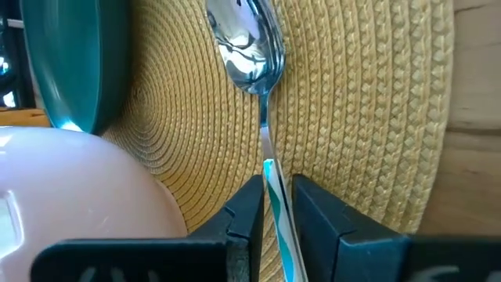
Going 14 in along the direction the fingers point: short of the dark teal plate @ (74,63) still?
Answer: No.
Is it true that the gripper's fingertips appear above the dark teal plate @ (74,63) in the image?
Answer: No.
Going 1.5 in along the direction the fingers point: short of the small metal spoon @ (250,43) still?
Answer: No.
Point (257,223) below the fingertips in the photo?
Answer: Yes.
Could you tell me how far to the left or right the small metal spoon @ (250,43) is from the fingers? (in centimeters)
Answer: My estimate is 1.3 cm to the left.
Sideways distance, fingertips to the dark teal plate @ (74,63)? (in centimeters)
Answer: Around 18.9 cm to the left.
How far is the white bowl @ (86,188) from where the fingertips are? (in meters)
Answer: I estimate 0.088 m.
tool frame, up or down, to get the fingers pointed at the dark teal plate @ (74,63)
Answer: It's up in the gripper's frame.
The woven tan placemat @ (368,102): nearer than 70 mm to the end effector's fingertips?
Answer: Yes.
